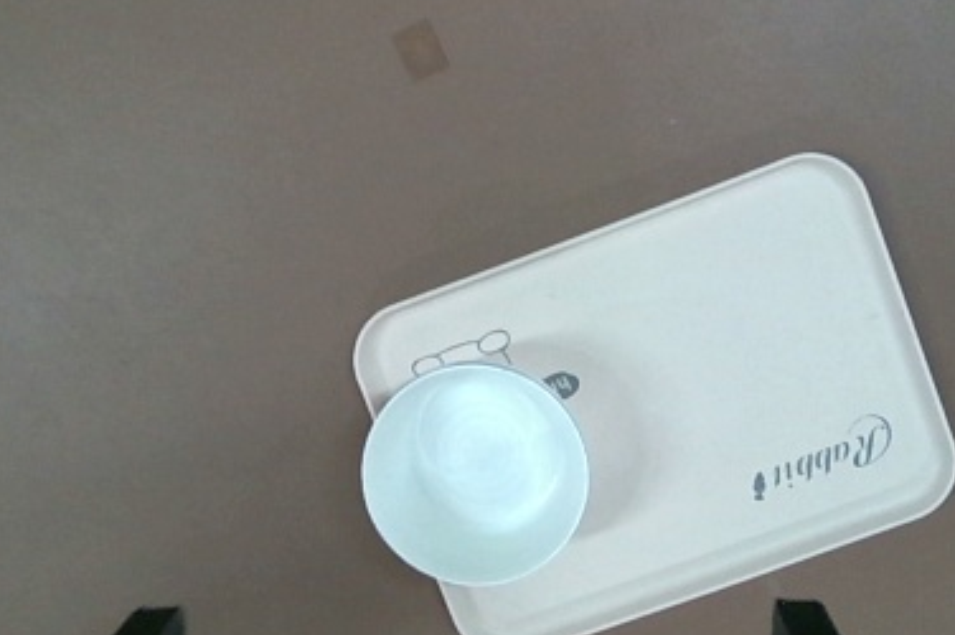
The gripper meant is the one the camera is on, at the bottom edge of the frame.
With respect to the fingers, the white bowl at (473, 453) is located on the left.
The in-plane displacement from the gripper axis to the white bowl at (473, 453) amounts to 3.1 cm to the left and 8.6 cm down.
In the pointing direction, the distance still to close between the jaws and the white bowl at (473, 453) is 38.3 cm.
